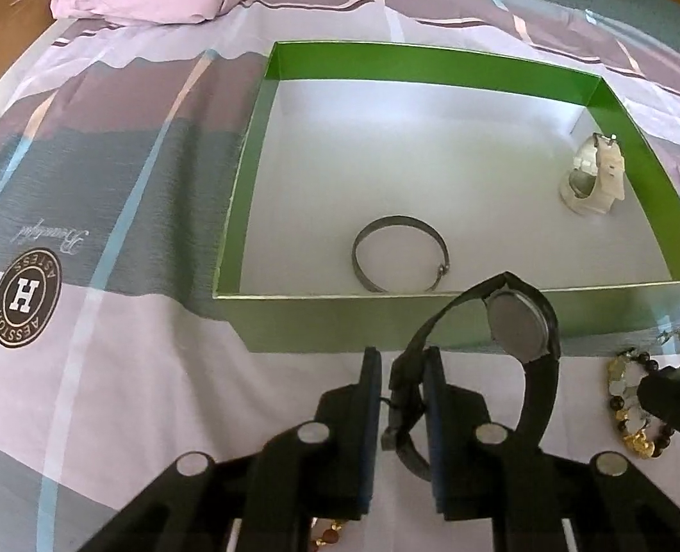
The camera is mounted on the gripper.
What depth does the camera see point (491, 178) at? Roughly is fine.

Its depth is about 0.27 m.

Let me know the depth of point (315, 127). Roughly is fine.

About 0.29 m.

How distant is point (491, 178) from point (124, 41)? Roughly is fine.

I get 0.47 m.

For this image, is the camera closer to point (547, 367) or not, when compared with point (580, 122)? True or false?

True

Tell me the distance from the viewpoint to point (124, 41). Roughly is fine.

Roughly 0.39 m.

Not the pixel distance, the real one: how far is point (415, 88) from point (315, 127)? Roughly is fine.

That's roughly 0.08 m.

